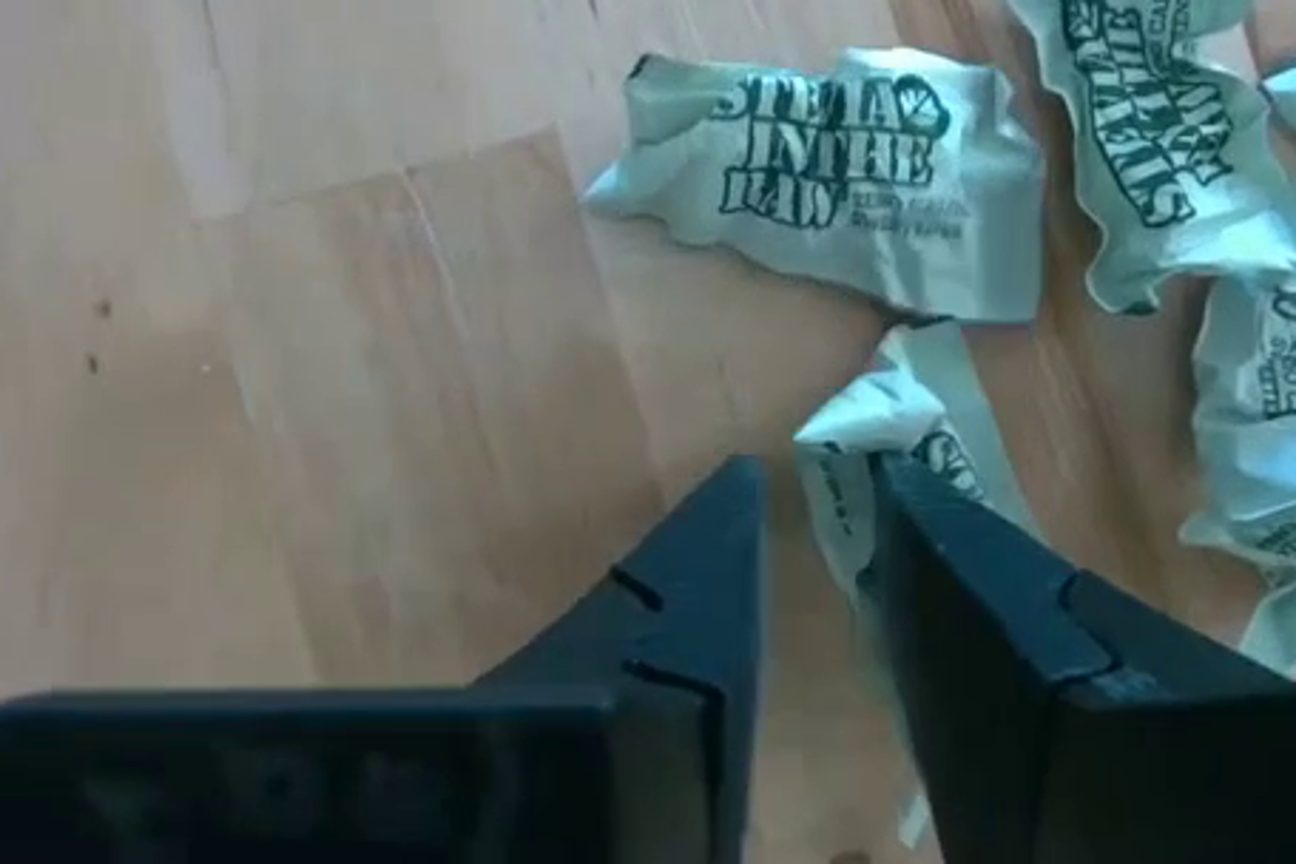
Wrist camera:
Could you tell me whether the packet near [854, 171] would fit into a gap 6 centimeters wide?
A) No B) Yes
B)
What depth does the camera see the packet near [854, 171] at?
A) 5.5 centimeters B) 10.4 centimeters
B)
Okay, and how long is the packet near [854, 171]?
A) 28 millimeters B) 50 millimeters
B)
